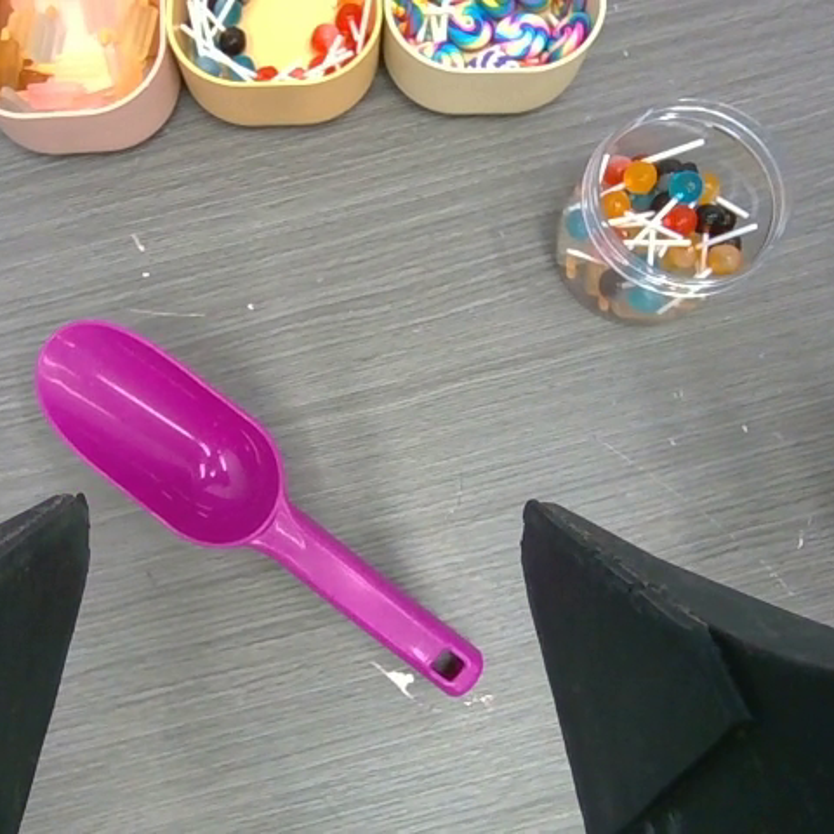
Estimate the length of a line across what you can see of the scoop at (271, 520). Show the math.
True size ≈ 23.0 cm
Edges: (45, 344), (475, 680)
Apparent size = √((475 − 45)² + (680 − 344)²) = 546 px
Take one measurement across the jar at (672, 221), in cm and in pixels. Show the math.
True size ≈ 8.2 cm
Edges: (618, 131), (715, 294)
Apparent size = √((715 − 618)² + (294 − 131)²) = 190 px
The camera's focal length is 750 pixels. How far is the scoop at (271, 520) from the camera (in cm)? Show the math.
Distance from the camera = focal length × true size / apparent size = 750 × 23.0 / 546 = 31.6 cm
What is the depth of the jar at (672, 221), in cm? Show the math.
Distance from the camera = focal length × true size / apparent size = 750 × 8.2 / 190 = 32.4 cm
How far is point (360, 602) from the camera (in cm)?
30.9
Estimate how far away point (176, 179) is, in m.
0.38
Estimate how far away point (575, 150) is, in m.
0.38
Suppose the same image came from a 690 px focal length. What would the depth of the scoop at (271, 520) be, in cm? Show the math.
Distance from the camera = focal length × true size / apparent size = 690 × 23.0 / 546 = 29.1 cm
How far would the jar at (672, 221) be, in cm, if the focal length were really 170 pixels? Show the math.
Distance from the camera = focal length × true size / apparent size = 170 × 8.2 / 190 = 7.3 cm
